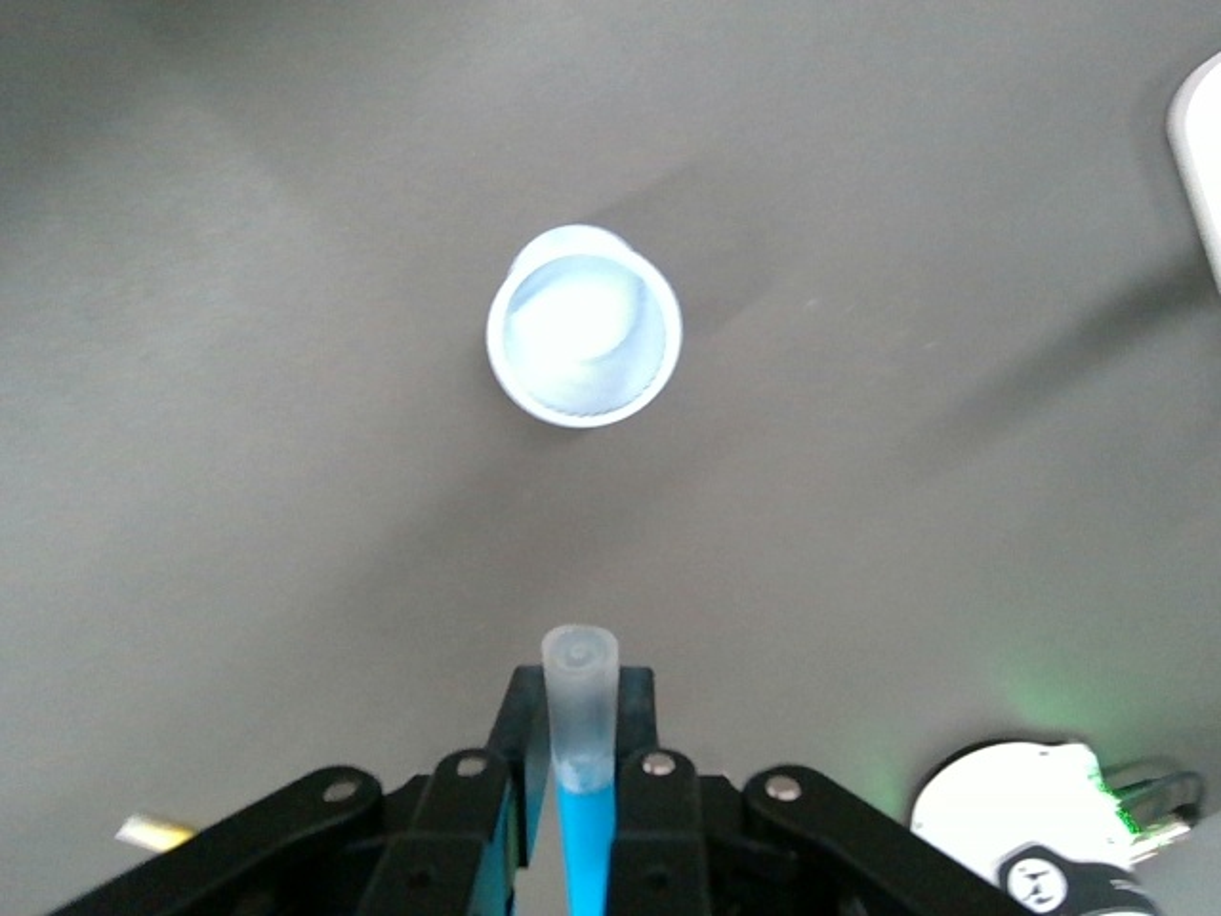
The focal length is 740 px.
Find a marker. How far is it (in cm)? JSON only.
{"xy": [582, 754], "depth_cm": 15.2}
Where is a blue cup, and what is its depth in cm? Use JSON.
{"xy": [582, 325], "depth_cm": 43.9}
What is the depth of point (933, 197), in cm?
43.6
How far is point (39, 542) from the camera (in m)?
0.471
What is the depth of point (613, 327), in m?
0.440
